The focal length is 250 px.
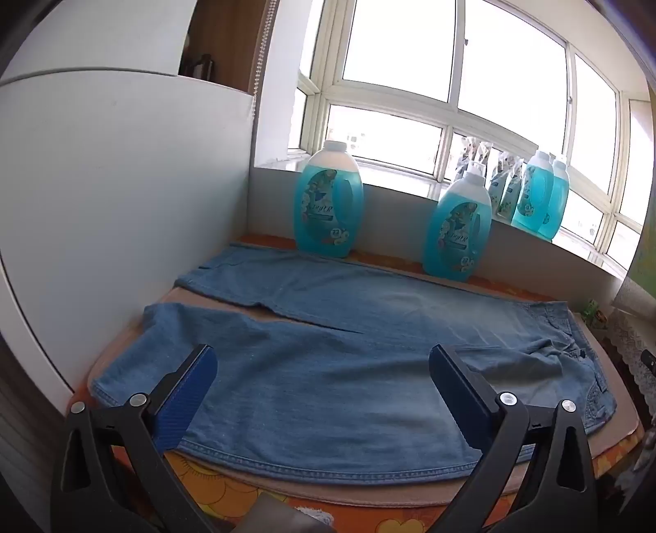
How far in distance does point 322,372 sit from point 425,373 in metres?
0.140

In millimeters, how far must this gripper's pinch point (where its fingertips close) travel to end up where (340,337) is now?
227

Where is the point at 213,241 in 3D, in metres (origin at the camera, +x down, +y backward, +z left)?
(-0.075, -0.552, 0.258)

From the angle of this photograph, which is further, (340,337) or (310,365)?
(340,337)

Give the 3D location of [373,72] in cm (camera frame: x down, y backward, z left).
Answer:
(-108.2, -101.8, -26.8)

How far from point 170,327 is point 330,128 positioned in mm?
1320

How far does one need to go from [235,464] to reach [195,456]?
0.043 meters

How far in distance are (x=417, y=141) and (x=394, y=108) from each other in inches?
8.84

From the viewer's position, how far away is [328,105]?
3.788ft

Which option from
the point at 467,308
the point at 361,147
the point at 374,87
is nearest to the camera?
the point at 467,308

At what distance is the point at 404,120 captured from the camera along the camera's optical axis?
1.138m

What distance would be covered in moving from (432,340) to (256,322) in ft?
0.900

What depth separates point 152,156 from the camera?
0.956ft

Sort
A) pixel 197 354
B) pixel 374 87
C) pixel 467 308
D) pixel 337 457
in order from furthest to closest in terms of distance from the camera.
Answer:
pixel 374 87 → pixel 467 308 → pixel 337 457 → pixel 197 354

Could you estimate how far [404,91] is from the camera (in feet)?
3.356

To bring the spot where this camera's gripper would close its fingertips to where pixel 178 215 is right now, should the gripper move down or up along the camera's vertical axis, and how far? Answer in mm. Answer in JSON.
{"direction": "up", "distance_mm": 143}

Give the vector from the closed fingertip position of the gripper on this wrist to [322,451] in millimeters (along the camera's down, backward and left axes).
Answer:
(141, -75, 1)

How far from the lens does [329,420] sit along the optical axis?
23.9cm

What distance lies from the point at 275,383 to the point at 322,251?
0.401 meters

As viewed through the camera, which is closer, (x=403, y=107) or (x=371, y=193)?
(x=371, y=193)

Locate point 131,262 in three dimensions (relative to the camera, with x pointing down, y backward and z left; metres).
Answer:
(-0.018, -0.308, 0.298)

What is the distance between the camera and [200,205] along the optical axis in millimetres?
464

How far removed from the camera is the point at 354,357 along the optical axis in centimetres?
32.6

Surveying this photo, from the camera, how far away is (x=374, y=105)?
1093 millimetres

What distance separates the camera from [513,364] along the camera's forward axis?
299mm

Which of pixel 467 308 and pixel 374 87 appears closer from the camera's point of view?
pixel 467 308

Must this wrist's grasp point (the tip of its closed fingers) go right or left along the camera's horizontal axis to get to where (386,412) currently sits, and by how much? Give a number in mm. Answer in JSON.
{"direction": "right", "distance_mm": 72}
